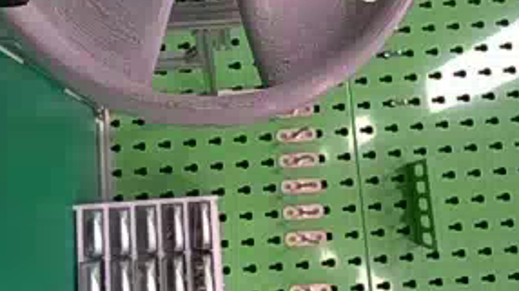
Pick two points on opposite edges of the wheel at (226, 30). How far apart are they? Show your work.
Physical size ≈ 21.9 cm
Endpoints: (11, 30), (392, 30)
Size in pixels = 392 - 11 = 381 px
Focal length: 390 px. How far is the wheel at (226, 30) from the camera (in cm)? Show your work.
Depth = focal length · physical size / size in pixels = 390 · 21.9 / 381 = 22.4 cm
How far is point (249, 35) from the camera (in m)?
0.253
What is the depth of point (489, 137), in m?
0.761
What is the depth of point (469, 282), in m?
0.733
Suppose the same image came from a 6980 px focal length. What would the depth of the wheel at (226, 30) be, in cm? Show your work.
Depth = focal length · physical size / size in pixels = 6980 · 21.9 / 381 = 401.2 cm
